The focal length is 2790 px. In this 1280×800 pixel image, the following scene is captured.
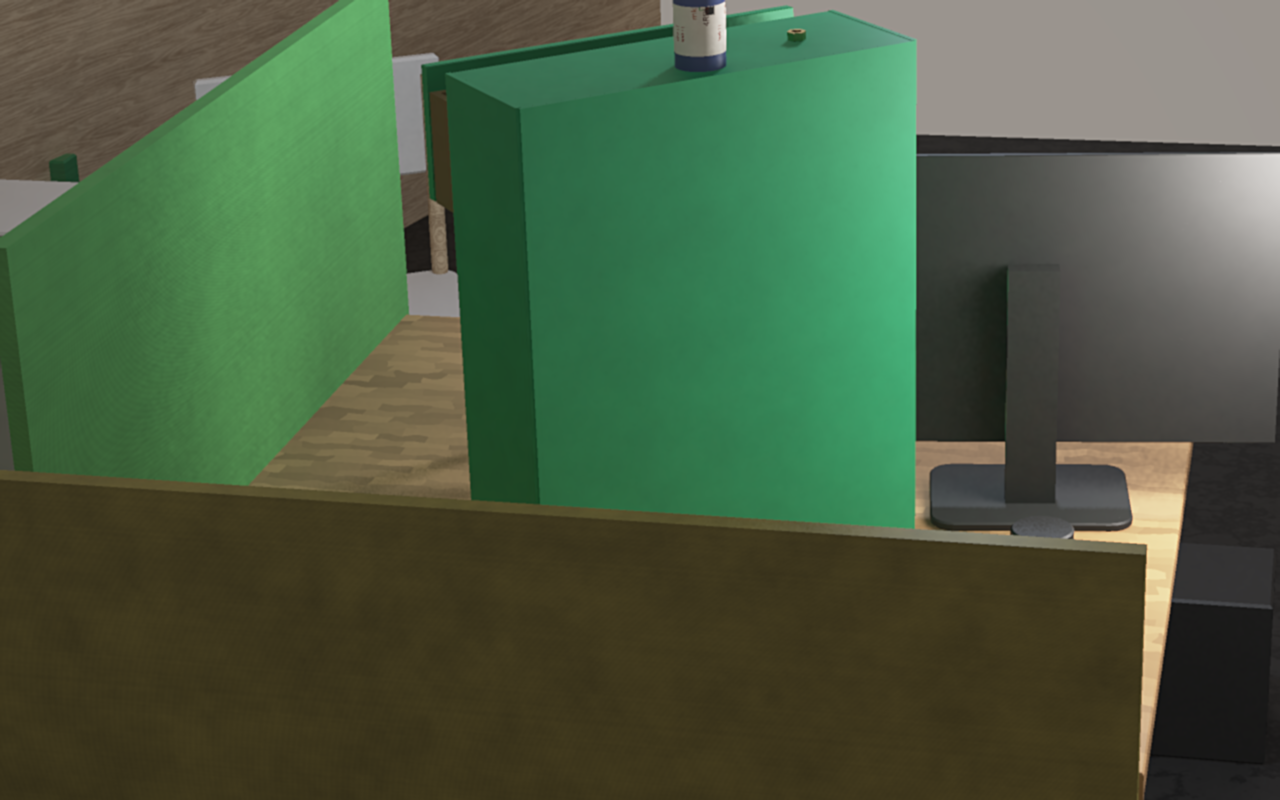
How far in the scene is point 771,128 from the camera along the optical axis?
263.4 centimetres

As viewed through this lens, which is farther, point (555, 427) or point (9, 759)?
point (555, 427)

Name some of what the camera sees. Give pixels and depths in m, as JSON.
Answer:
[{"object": "monitor", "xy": [1090, 319], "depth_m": 3.018}]

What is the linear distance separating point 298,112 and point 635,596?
125.1cm

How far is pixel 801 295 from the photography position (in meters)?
2.710

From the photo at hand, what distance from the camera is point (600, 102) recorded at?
253.7 centimetres

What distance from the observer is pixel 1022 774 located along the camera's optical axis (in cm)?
222.2

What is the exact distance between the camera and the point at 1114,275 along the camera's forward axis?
299.8cm

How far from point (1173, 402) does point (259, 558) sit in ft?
3.823

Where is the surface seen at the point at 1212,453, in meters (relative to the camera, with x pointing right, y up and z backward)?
(1.071, -0.100, -5.210)

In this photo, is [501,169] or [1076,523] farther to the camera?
[1076,523]

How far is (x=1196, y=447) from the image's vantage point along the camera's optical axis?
17.191 ft

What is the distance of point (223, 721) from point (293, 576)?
0.161 m

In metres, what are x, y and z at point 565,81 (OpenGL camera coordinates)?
(-0.069, 0.296, -2.584)

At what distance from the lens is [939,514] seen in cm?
305.5

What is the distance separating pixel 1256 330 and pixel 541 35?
4.346m

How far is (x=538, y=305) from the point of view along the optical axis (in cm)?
257.1

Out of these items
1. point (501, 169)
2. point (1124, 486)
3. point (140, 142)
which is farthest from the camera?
point (1124, 486)
